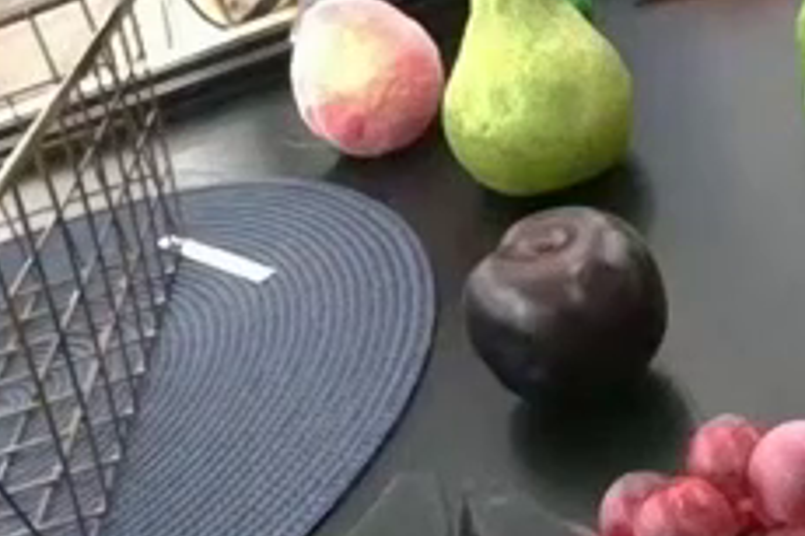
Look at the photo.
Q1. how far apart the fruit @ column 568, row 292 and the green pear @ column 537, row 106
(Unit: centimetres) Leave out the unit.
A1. 11.9

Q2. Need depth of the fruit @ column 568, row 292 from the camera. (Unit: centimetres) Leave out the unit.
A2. 29.5

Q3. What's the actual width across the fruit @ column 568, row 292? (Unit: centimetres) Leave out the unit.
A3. 5.2

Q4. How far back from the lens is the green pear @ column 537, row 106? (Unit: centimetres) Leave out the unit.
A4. 39.3

